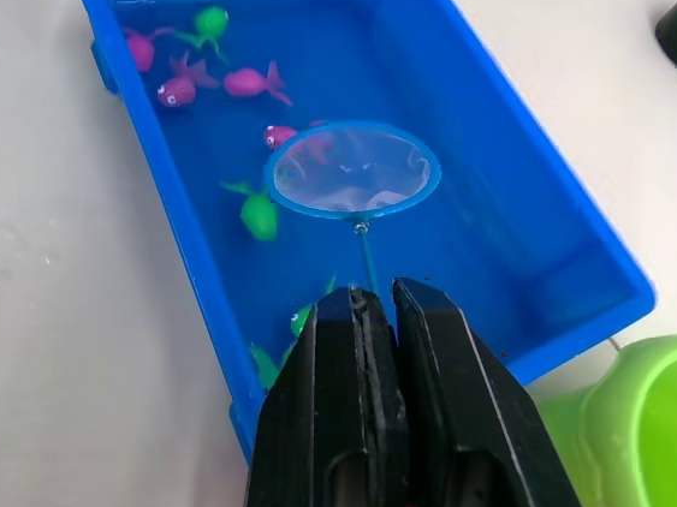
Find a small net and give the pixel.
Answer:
(351, 171)

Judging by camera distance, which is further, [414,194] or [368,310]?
[414,194]

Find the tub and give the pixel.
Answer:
[541, 232]

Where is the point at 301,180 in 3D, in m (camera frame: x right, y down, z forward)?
(-0.016, -0.032, 0.205)

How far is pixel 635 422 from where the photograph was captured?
161 millimetres

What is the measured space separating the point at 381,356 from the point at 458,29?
24.9 centimetres

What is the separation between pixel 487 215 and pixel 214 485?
0.202 metres

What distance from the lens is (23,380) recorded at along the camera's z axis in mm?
205

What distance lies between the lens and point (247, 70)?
0.891 ft

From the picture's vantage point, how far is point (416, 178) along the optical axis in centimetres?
20.7

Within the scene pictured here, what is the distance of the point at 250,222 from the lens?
236 mm

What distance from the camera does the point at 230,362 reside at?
0.533 feet

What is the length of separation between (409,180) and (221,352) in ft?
0.348

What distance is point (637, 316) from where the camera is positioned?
0.210 meters

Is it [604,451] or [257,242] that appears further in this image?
[257,242]

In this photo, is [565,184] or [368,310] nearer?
[368,310]

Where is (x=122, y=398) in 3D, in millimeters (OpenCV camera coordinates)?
(-96, 65, 209)

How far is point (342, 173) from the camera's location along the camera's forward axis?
8.19 inches

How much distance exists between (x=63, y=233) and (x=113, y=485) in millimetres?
121
